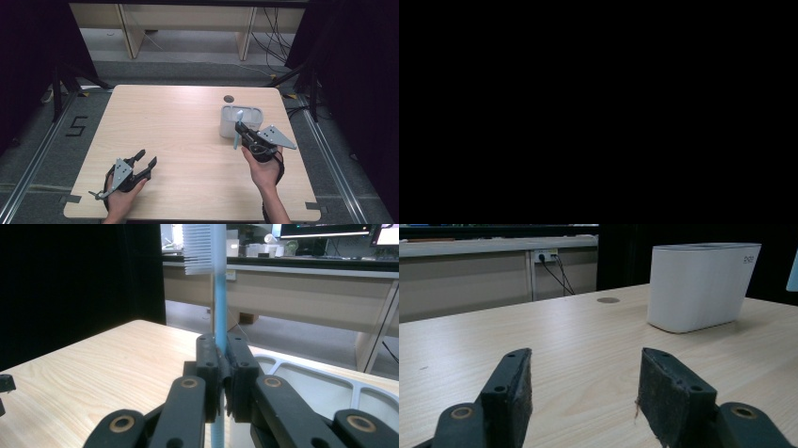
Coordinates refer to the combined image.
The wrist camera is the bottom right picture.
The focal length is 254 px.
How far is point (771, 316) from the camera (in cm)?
42.0
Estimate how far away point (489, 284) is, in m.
1.543
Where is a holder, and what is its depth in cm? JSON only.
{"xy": [702, 288], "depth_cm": 33.0}
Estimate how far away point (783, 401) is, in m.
0.218
